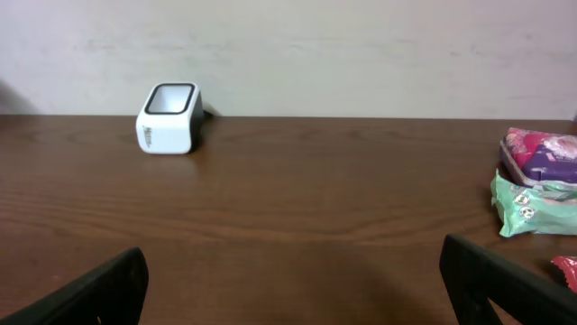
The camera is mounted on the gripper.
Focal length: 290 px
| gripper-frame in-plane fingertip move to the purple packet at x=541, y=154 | Right: 322 millimetres, then down: 74 millimetres |
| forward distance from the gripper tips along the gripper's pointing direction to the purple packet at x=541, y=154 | 268 millimetres |
